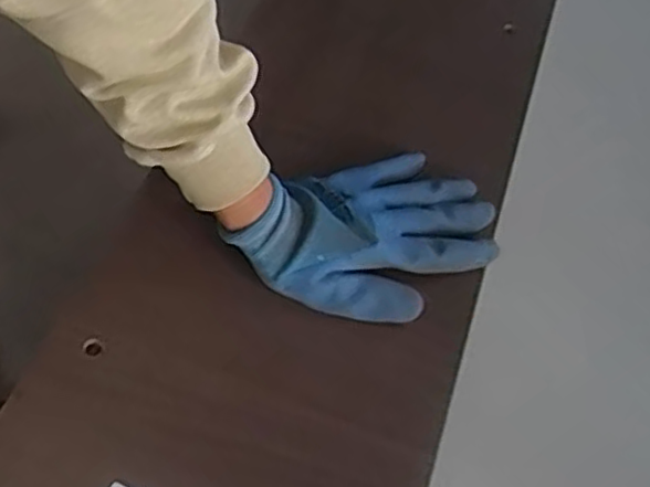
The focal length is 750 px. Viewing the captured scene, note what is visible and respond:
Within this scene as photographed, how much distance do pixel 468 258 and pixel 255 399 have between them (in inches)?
6.99

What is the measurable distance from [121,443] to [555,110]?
91.2 centimetres

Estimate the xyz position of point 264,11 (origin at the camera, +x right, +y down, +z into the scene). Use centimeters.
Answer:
(-5.8, -22.2, 70.1)

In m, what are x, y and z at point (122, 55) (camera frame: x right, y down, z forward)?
(-0.113, -0.105, 0.399)

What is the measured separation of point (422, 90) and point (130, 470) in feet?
1.340

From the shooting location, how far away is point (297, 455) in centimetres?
47.7

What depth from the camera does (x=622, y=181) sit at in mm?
1146

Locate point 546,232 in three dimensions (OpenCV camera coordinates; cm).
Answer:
(34.4, -2.2, 126.0)

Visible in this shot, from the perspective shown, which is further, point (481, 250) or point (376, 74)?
point (376, 74)

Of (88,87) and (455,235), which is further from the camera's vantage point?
(455,235)

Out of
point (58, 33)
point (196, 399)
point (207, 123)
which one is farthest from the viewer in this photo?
point (196, 399)

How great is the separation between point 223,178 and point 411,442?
20.3cm

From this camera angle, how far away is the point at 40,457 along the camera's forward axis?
44.9 centimetres

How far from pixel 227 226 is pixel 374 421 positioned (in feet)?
0.509

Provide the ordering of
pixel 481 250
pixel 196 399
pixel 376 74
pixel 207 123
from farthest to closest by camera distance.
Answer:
pixel 376 74
pixel 481 250
pixel 196 399
pixel 207 123

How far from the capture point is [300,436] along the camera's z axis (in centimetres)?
48.2

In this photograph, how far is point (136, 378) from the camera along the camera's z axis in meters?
0.484

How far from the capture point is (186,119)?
1.431ft

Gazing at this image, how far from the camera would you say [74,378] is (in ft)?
1.571

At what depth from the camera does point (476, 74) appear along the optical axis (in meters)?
0.692

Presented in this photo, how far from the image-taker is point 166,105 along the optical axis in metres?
0.427

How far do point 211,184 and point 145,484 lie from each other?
0.187 m

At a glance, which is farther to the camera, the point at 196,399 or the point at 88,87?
the point at 196,399
